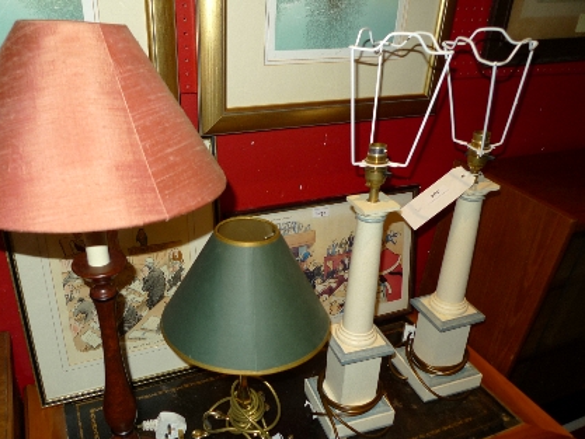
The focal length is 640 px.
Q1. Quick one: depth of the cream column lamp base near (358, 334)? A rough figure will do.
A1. ~95 centimetres

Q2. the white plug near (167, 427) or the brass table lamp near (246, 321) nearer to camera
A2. The brass table lamp

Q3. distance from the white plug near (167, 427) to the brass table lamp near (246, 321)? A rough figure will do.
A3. ~29 centimetres

